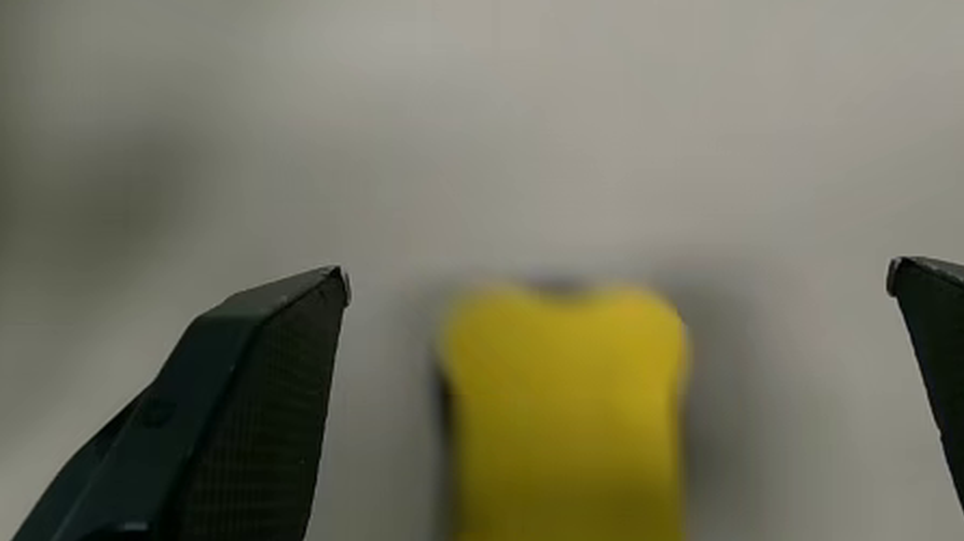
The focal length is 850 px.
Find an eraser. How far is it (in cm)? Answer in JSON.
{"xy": [566, 490], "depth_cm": 12.3}
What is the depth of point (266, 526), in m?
0.076
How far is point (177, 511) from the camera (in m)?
0.061
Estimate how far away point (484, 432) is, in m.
0.127
